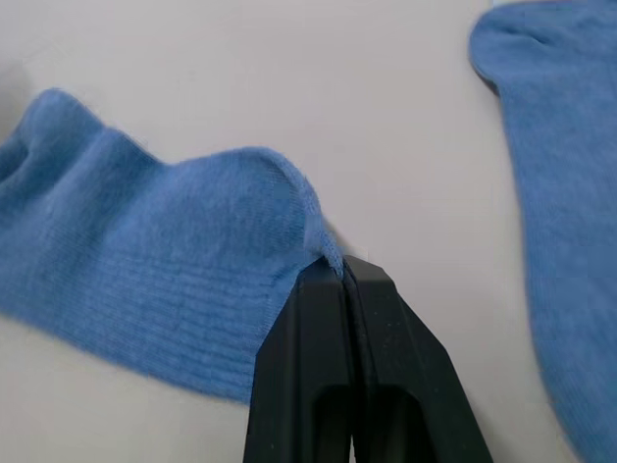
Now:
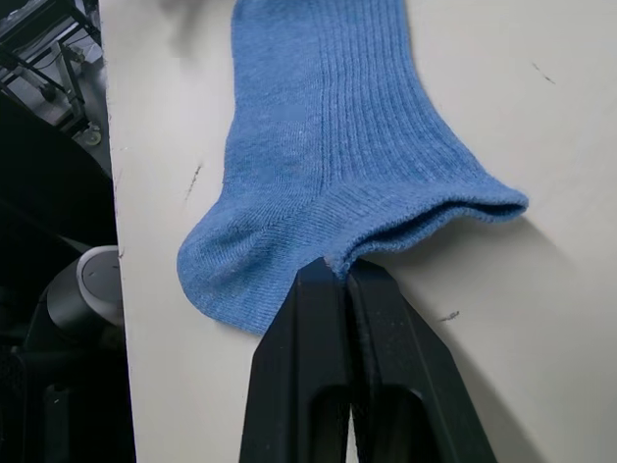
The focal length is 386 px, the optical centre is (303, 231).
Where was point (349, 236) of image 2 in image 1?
moved
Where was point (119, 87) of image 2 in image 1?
out of view
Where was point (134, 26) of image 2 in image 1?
out of view
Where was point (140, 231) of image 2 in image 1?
out of view
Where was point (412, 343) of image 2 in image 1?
on the gripper
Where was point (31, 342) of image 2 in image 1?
out of view
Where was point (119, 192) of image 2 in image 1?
out of view
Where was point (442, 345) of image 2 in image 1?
on the gripper
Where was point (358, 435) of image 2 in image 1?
on the gripper
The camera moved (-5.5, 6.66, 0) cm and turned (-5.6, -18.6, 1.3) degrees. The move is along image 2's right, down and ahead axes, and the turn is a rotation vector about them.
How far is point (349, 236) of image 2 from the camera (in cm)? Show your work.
Match in image 1: it moved, so can't triangulate
Depth by eye ≈ 9.1 cm
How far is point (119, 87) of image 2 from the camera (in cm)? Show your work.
Match in image 1: out of view, so can't triangulate
Depth by eye ≈ 22.6 cm
